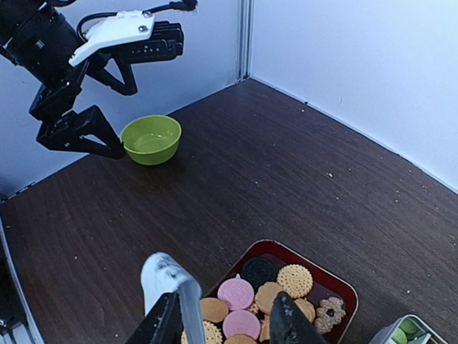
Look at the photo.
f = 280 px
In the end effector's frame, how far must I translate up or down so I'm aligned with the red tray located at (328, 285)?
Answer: 201 mm down
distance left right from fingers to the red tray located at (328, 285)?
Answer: 141 mm right
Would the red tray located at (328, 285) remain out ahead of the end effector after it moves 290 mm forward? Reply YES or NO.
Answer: NO
